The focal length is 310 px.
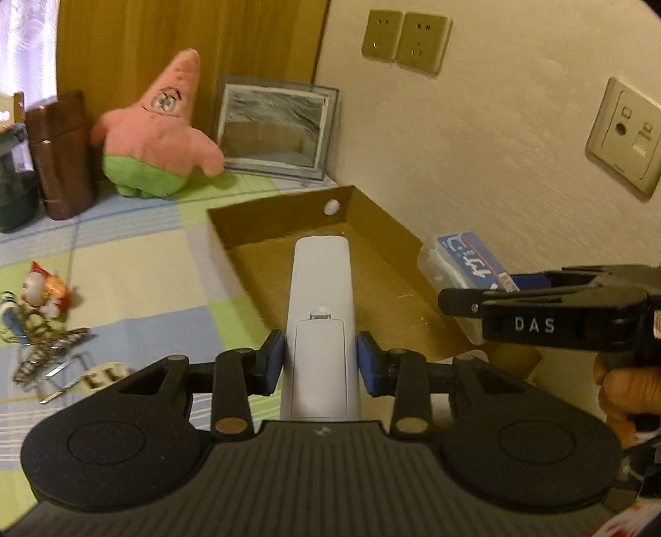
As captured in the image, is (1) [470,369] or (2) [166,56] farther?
(2) [166,56]

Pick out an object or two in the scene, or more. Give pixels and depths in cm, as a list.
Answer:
- empty cardboard box (285,219): 39.9 cm
- white remote (320,298): 17.3 cm

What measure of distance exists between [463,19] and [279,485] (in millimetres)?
442

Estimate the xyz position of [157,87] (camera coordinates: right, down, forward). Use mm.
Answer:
(-261, -276, 381)

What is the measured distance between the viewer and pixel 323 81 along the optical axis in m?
0.539

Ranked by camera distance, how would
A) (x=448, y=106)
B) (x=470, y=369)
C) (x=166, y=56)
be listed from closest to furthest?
1. (x=470, y=369)
2. (x=448, y=106)
3. (x=166, y=56)

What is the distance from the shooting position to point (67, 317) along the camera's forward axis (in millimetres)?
252

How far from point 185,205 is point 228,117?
18.2 cm

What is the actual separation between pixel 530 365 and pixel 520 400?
254 millimetres

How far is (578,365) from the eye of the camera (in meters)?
0.240

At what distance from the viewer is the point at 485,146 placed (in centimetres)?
30.5

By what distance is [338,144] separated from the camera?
550 millimetres

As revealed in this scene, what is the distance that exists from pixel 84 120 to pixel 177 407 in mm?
489

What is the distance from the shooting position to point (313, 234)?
432mm

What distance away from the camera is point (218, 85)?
466mm

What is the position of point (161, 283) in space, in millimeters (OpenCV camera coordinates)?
(-183, 25, 318)

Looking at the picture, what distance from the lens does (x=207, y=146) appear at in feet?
1.417

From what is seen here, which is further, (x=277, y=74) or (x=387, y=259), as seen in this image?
(x=277, y=74)
